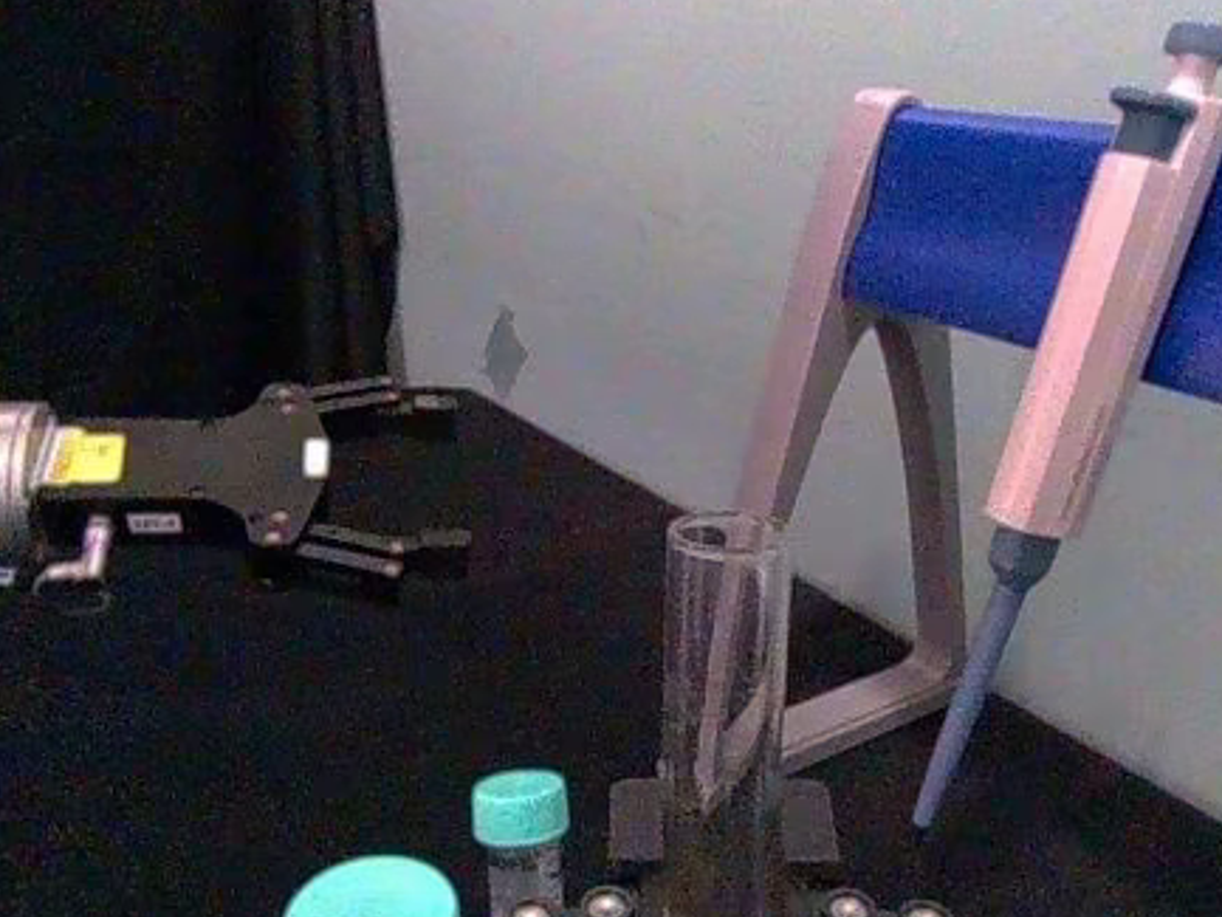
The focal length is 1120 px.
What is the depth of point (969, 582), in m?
0.525
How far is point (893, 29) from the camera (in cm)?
50.6
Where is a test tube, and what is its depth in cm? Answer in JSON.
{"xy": [704, 768], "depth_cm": 13.9}
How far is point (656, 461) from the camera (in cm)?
73.1
